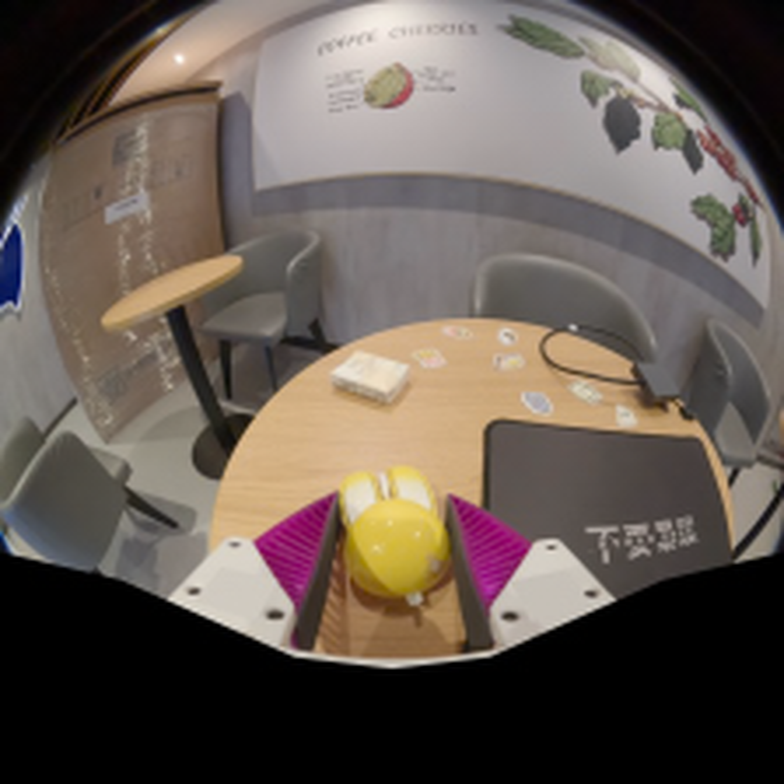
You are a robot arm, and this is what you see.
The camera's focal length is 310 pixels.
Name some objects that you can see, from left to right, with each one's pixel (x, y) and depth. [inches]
1. grey chair: [274, 295], 59.9 in
2. white tissue pack: [369, 376], 11.7 in
3. small sticker: [428, 358], 13.9 in
4. small sticker: [505, 362], 13.7 in
5. grey chair: [530, 288], 36.4 in
6. small sticker: [533, 400], 11.5 in
7. small sticker: [589, 393], 11.8 in
8. small sticker: [624, 414], 10.5 in

